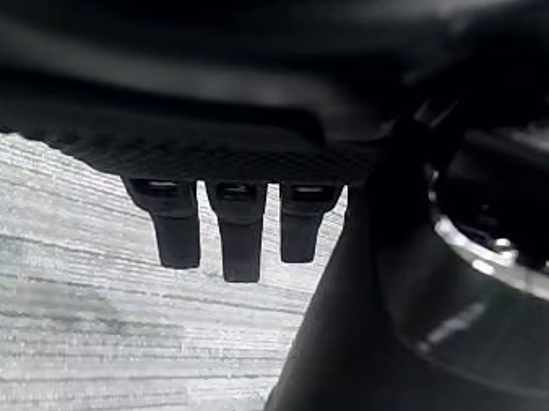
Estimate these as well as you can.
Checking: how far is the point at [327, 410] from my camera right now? 5.3 cm
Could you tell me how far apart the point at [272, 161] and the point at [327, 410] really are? 3.8 cm
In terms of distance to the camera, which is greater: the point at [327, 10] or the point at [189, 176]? the point at [189, 176]
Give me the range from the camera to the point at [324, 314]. 5.7 cm
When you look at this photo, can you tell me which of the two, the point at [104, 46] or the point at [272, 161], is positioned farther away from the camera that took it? the point at [272, 161]
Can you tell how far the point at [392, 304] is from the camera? 4.9 cm
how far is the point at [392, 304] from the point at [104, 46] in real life 3.8 cm
